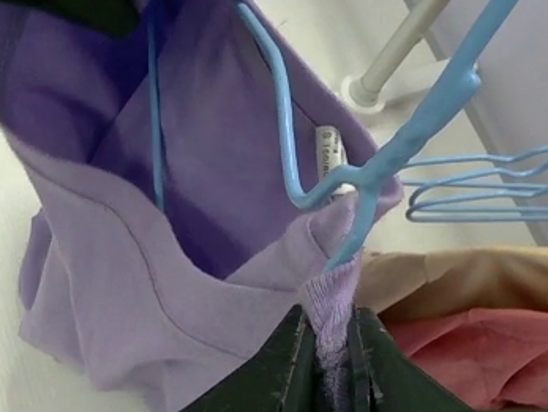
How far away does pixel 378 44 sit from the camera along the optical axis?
780 mm

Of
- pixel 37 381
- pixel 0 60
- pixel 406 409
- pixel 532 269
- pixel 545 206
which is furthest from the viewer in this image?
pixel 545 206

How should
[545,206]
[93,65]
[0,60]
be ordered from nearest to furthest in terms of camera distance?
1. [0,60]
2. [93,65]
3. [545,206]

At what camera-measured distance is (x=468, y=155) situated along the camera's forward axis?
28.89 inches

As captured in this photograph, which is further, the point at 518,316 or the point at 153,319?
the point at 518,316

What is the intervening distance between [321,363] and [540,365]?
0.951 feet

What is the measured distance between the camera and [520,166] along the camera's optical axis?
2.471ft

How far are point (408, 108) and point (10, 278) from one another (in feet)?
1.54

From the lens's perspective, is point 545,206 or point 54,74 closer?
point 54,74

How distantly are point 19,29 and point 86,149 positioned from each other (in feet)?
0.18

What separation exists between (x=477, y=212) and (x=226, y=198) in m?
0.53

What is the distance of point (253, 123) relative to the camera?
0.21 meters

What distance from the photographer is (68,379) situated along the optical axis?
0.51 meters

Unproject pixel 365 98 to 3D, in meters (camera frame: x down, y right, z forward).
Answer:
(-0.118, 0.102, 0.687)

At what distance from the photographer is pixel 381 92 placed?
0.71 meters

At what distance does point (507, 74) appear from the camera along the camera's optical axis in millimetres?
737

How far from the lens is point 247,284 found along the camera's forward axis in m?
0.20

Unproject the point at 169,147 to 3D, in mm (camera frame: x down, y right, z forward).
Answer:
(-22, -39, 244)

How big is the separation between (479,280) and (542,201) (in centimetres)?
45.6

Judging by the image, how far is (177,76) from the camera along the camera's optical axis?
232mm

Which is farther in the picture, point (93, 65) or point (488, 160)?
point (488, 160)

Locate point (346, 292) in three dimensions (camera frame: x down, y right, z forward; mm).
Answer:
(18, 15, 128)

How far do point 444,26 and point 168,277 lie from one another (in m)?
0.69
